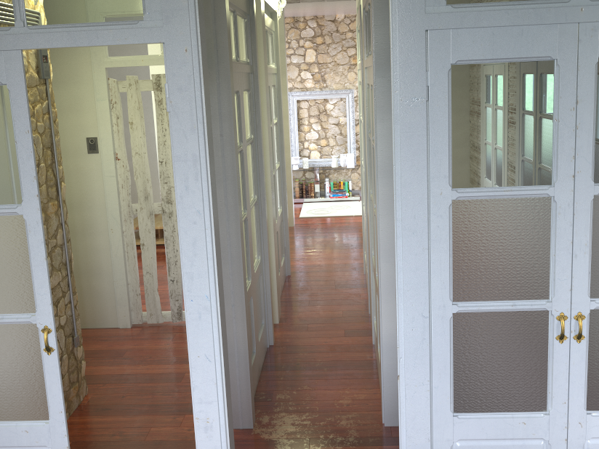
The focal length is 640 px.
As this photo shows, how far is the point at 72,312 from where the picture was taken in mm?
4184

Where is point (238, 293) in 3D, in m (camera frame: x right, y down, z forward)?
(-0.35, 0.39, 3.71)

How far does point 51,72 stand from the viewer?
395 cm

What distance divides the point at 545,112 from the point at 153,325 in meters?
4.17

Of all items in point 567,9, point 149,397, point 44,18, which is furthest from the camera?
point 149,397

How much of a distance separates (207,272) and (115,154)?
3.16 m

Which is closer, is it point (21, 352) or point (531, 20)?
point (531, 20)

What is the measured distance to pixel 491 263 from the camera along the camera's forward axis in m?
2.37

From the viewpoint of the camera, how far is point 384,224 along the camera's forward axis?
3563 mm

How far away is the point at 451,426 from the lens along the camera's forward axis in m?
2.51

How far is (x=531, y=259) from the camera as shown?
2.36 m

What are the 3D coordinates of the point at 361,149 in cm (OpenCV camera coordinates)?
(61, -74, 632)

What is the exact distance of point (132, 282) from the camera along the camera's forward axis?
551cm

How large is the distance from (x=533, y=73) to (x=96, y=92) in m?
3.83

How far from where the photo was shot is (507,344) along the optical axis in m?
2.44

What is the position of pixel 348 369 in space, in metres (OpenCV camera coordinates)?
(0.35, 1.02, 4.58)

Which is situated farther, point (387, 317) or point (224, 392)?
point (387, 317)

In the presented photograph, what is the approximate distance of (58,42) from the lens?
2.26 metres

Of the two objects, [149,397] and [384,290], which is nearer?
[384,290]

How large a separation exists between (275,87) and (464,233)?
4.22 meters

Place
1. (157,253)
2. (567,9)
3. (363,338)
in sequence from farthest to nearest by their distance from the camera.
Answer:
(157,253), (363,338), (567,9)

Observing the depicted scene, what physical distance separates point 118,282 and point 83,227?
54 centimetres

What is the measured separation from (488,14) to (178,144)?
117 centimetres
